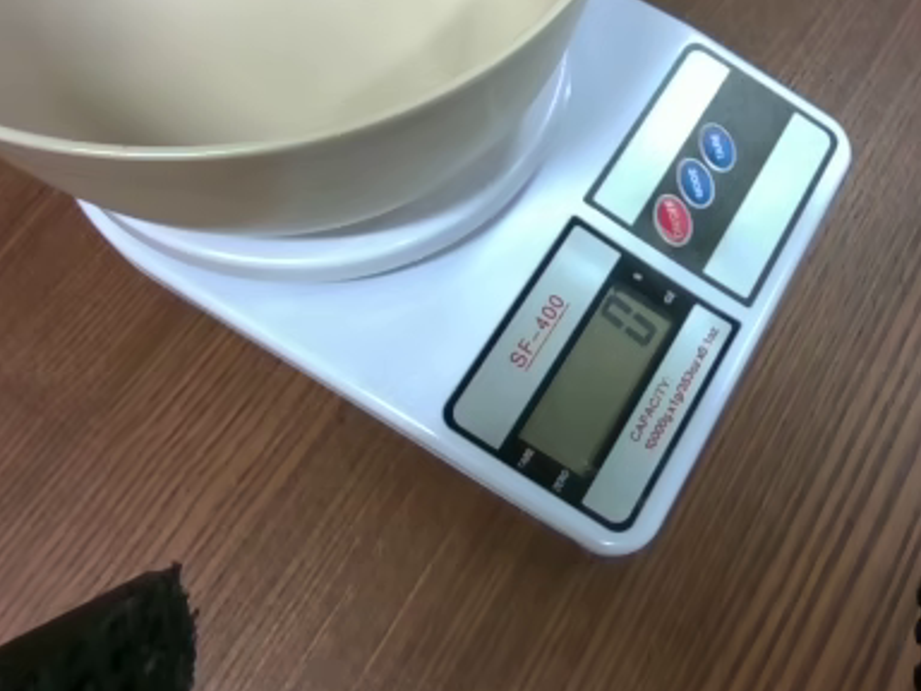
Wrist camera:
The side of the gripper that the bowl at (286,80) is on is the left.
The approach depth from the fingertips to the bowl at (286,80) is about 6 in.
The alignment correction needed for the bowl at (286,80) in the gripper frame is 3 in left and 2 in up.
